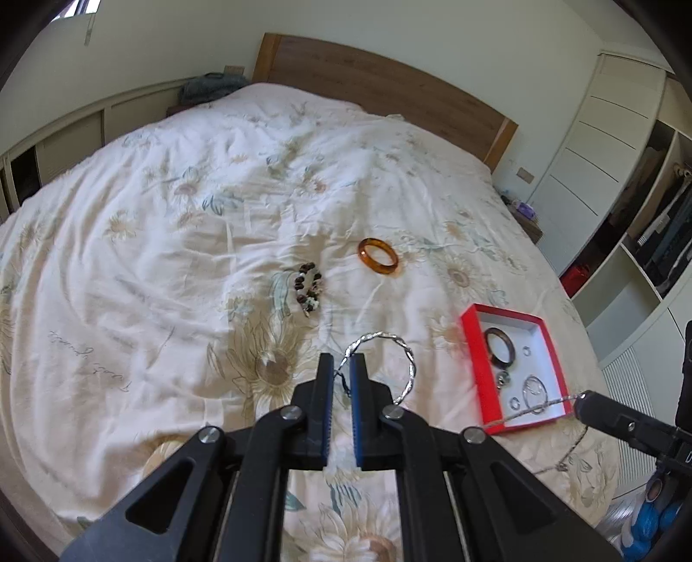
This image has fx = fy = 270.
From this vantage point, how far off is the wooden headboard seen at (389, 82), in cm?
~131.3 cm
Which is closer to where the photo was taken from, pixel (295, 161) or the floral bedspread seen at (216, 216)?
the floral bedspread seen at (216, 216)
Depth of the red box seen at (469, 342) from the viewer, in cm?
~37.0 cm
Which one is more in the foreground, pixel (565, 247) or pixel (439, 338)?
pixel (439, 338)
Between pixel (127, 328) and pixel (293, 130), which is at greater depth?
pixel (293, 130)
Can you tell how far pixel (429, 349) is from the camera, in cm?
~34.9 cm
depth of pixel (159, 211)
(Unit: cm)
~34.7 cm
